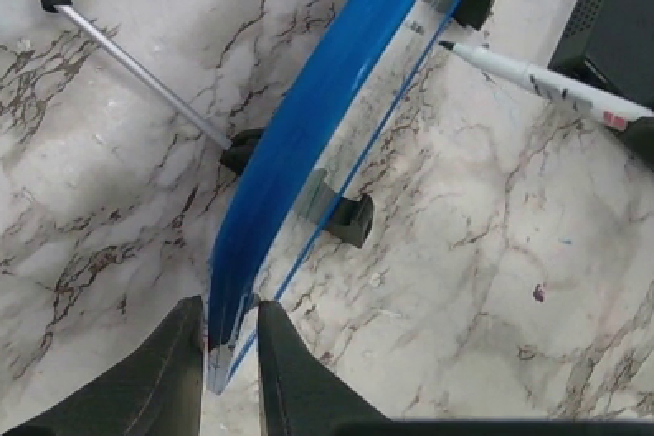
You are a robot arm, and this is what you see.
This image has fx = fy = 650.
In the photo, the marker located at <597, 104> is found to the right of the gripper.
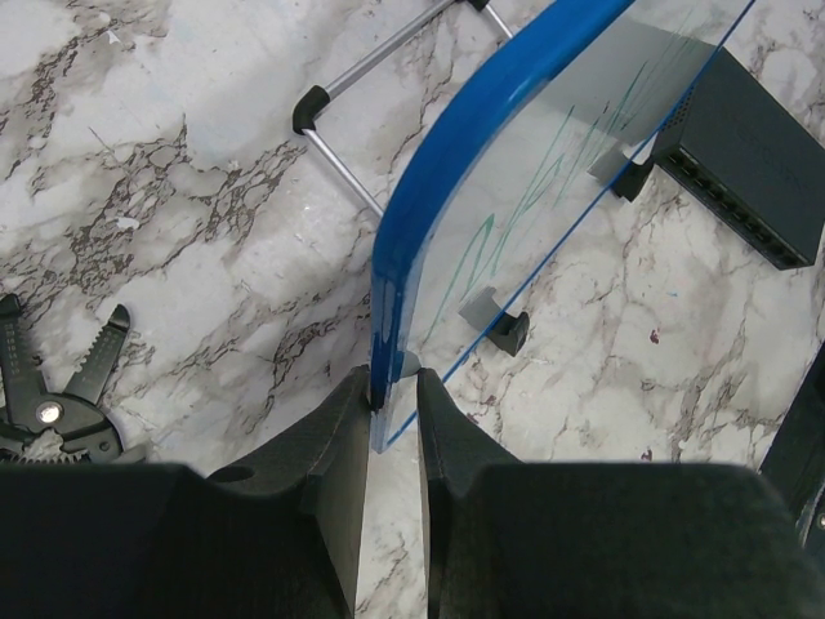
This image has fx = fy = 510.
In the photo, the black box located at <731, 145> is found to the right of the gripper.
